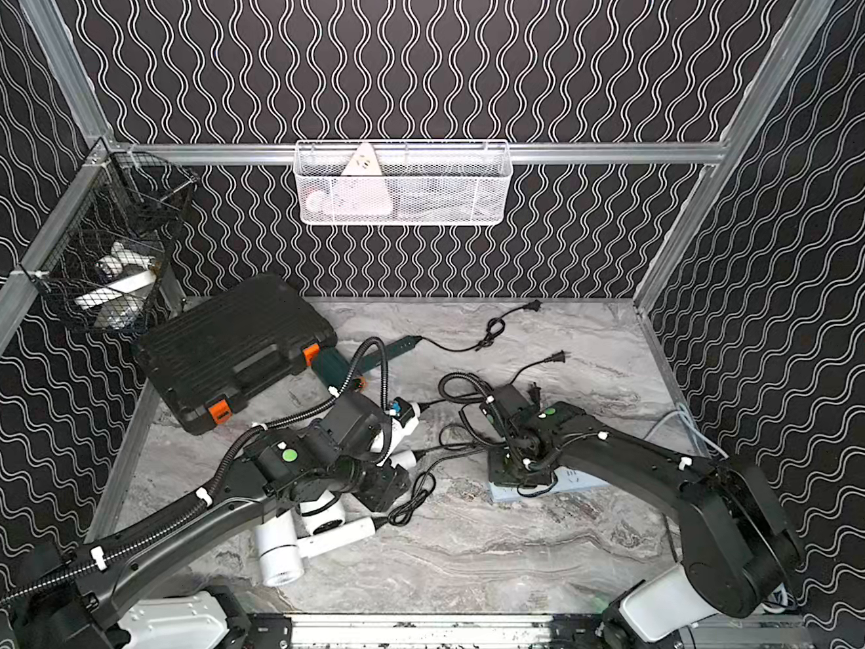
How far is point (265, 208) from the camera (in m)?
1.07
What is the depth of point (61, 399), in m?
0.83
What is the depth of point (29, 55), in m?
0.77
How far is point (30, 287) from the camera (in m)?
0.71
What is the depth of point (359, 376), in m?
1.03
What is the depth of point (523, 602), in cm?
80.5
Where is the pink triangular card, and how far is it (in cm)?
(362, 189), 87.4 cm
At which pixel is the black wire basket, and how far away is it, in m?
(102, 268), 0.854 m
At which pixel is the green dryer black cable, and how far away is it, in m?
(495, 327), 1.174 m
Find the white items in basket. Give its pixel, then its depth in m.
(129, 277), 0.777 m
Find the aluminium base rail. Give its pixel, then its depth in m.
(332, 646), 0.768 m
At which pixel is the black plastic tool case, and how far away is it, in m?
(207, 359), 1.024 m
